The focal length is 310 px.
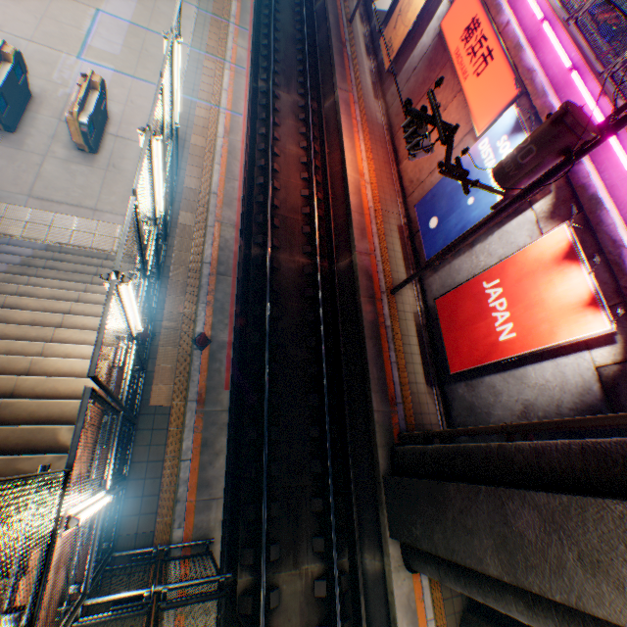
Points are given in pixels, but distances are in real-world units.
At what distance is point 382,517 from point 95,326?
881cm

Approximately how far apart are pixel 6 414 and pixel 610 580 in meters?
8.50

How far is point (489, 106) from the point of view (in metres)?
10.4

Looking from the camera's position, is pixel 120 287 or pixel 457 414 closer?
pixel 120 287

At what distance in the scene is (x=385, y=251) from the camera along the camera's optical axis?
12.9 meters

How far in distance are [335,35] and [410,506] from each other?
23.5 m

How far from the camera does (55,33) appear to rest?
10.7 m

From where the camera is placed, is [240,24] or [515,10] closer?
[515,10]

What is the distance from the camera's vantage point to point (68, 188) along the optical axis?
8875 millimetres

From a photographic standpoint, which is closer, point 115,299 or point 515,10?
point 115,299

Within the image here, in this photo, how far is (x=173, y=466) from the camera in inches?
290

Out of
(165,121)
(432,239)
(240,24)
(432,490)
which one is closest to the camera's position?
(165,121)

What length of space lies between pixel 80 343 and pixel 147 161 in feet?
11.2

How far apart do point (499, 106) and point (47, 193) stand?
13.7 m

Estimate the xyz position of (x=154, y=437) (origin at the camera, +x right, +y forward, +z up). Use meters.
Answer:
(-3.78, 7.45, -2.94)

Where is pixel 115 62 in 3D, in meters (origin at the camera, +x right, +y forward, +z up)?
(-7.11, 11.23, 9.01)

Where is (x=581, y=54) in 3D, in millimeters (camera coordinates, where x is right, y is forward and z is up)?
(7231, 8461, 6993)

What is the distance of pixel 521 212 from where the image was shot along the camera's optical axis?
905cm

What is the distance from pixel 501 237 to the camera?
31.4 feet

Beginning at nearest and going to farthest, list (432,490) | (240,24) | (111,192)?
(432,490) → (111,192) → (240,24)

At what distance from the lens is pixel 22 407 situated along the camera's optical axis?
4.23 m

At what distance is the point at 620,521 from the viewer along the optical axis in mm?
4312

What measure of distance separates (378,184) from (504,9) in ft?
21.8
